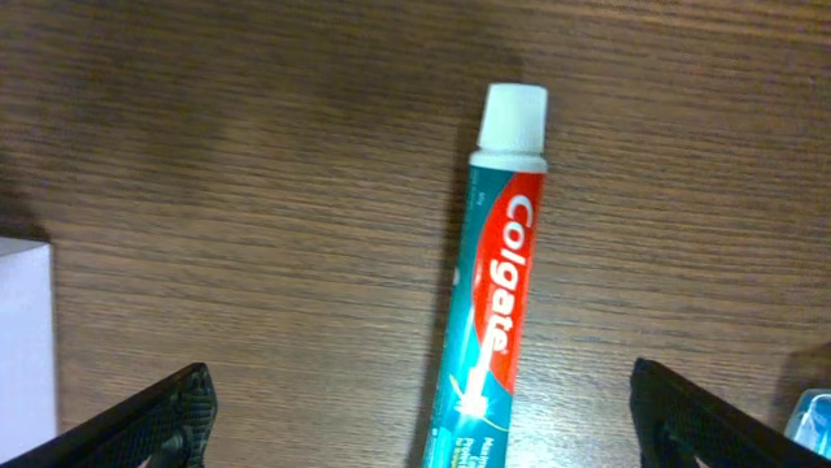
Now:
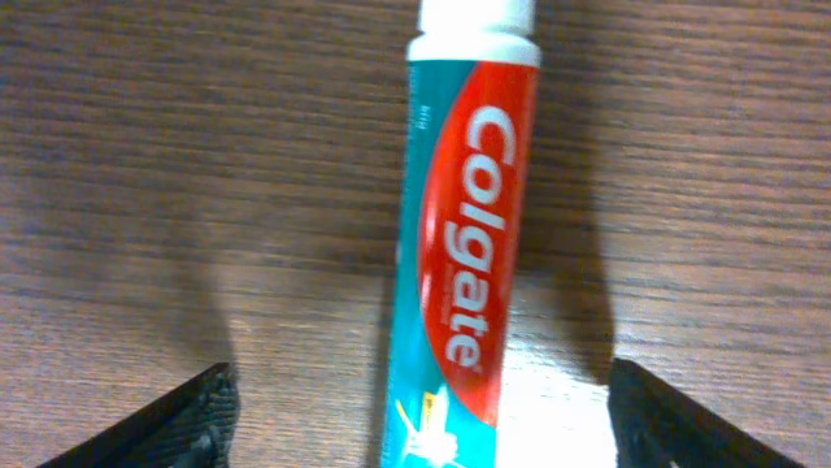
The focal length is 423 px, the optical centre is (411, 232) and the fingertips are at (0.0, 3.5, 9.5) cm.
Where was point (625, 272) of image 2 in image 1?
[597, 294]
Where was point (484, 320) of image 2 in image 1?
[510, 320]
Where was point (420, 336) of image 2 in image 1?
[469, 329]
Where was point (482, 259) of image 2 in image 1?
[511, 281]
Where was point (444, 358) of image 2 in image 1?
[484, 344]
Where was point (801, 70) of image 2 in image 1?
[699, 173]
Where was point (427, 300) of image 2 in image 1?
[476, 307]
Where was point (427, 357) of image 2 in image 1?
[473, 343]
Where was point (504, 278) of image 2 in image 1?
[523, 294]
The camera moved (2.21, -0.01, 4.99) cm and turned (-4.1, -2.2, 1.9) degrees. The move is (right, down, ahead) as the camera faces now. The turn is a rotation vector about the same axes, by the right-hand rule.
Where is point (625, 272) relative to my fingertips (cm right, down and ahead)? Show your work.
Same point in image 1: (597, 294)
Lens distortion: small
Corrected for the turn = (597, 294) rotated by (4.1, 2.2, -1.9) degrees = (617, 258)
Disparity in y = 258 - 272 = -14 px
Pixels from centre = 258 - 232 = 26 px
Depth = (focal length * move down - pixels from centre * move ahead) / disparity = (423 * (-0.01) - 26 * 4.99) / (-14) = (-4.23 - 129.74) / (-14) = -133.97 / (-14) = 9.6 cm
Right of the camera = (x - centre x) * depth / focal length = (625 - 411) * 9.6 / 423 = 4.9 cm
Down from the camera = (y - centre y) * depth / focal length = (272 - 232) * 9.6 / 423 = 0.9 cm
Offset = (right, down, depth) - fingertips = (4.9, 0.9, 9.6) - (0.0, 3.5, 9.5) = (4.9, -2.6, 0.1) cm
Is that point where the fingertips would close? no
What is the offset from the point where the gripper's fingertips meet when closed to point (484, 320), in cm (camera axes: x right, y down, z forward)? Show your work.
Same point in image 1: (510, 320)
Lens distortion: small
Corrected for the turn = (510, 320) rotated by (4.1, 2.2, -1.9) degrees = (528, 286)
Disparity in x = 528 - 484 = 44 px
Pixels from centre = 528 - 411 = 117 px
Depth = (focal length * move right - pixels from centre * move ahead) / disparity = (423 * 2.21 - 117 * 4.99) / 44 = (934.83 - 583.83) / 44 = 351 / 44 = 8.0 cm
Right of the camera = (x - centre x) * depth / focal length = (484 - 411) * 8.0 / 423 = 1.4 cm
Down from the camera = (y - centre y) * depth / focal length = (320 - 232) * 8.0 / 423 = 1.7 cm
Offset = (right, down, depth) - fingertips = (1.4, 1.7, 8.0) - (0.0, 3.5, 9.5) = (1.4, -1.8, -1.5) cm
Is that point where the fingertips would close? no
